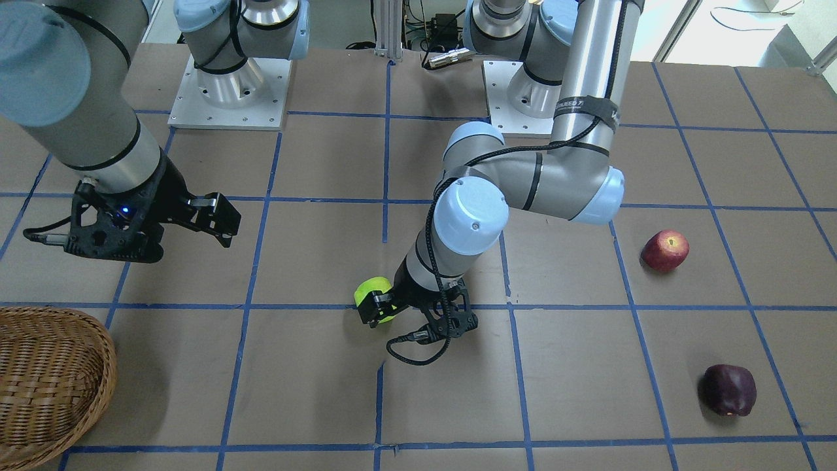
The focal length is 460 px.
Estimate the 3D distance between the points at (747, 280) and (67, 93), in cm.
110.1
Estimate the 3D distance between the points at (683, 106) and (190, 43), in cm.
116.3
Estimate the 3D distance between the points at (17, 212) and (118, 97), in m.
0.767
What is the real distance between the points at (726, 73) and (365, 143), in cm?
98.9
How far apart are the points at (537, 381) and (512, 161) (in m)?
0.433
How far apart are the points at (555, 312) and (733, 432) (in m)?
0.344
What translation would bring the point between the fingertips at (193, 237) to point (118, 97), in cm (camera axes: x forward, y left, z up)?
-22.1, -4.6, 11.7
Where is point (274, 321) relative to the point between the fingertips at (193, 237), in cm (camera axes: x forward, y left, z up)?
22.5, -3.6, -15.2
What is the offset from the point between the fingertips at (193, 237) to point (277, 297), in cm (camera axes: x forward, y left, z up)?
25.1, -3.3, -11.1
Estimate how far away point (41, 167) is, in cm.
96.8
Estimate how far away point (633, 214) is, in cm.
98.6
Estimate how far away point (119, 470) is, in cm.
69.9
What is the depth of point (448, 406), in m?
0.769
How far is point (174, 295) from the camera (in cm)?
84.4
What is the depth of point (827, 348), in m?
0.853
